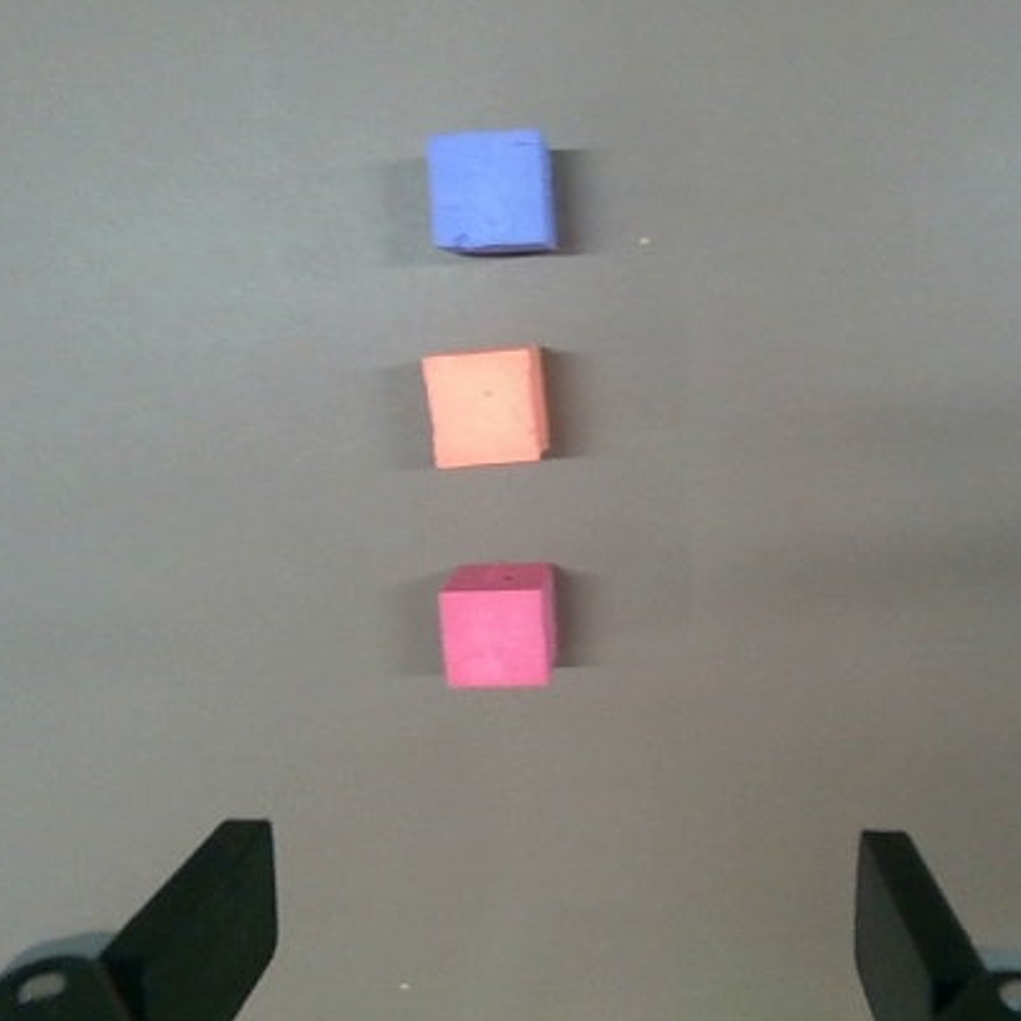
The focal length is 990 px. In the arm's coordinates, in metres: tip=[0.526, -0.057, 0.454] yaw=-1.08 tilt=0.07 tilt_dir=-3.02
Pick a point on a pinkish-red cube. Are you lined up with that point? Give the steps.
Pinkish-red cube: pixel (500, 627)
Where the gripper would land: (631, 498)
Offset right in the image ~ -0.077 m
Offset up in the image ~ -0.066 m
Image right, in the arm's axes = (cos(yaw), sin(yaw)) = (cos(-1.08), sin(-1.08)) = (0.471, -0.882)
Image up, in the arm's axes = (-sin(yaw), cos(yaw)) = (0.882, 0.471)
Move = offset right * image right + offset up * image up = -0.077 * (0.471, -0.882) + (-0.066) * (0.882, 0.471) = (-0.094, 0.037) m
Goal = tip + move = (0.526, -0.057) + (-0.094, 0.037) = (0.432, -0.020) m
Distance to move = sqrt((-0.094)**2 + 0.037**2) = 0.101 m
Lined up (within 0.02 m)? 0.101 >= 0.02, so no
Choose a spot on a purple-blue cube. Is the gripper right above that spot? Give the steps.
Purple-blue cube: pixel (492, 197)
Where the gripper would land: (631, 498)
Offset right in the image ~ -0.070 m
Offset up in the image ~ 0.175 m
Image right, in the arm's axes = (cos(yaw), sin(yaw)) = (cos(-1.08), sin(-1.08)) = (0.471, -0.882)
Image up, in the arm's axes = (-sin(yaw), cos(yaw)) = (0.882, 0.471)
Move = offset right * image right + offset up * image up = -0.070 * (0.471, -0.882) + 0.175 * (0.882, 0.471) = (0.121, 0.144) m
Goal = tip + move = (0.526, -0.057) + (0.121, 0.144) = (0.647, 0.087) m
Distance to move = sqrt(0.121**2 + 0.144**2) = 0.188 m
Lined up (within 0.02 m)? 0.188 >= 0.02, so no
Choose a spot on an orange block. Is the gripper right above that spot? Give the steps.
Orange block: pixel (487, 408)
Where the gripper would land: (631, 498)
Offset right in the image ~ -0.078 m
Offset up in the image ~ 0.061 m
Image right, in the arm's axes = (cos(yaw), sin(yaw)) = (cos(-1.08), sin(-1.08)) = (0.471, -0.882)
Image up, in the arm's axes = (-sin(yaw), cos(yaw)) = (0.882, 0.471)
Move = offset right * image right + offset up * image up = -0.078 * (0.471, -0.882) + 0.061 * (0.882, 0.471) = (0.017, 0.098) m
Goal = tip + move = (0.526, -0.057) + (0.017, 0.098) = (0.543, 0.041) m
Distance to move = sqrt(0.017**2 + 0.098**2) = 0.099 m
Lined up (within 0.02 m)? 0.099 >= 0.02, so no
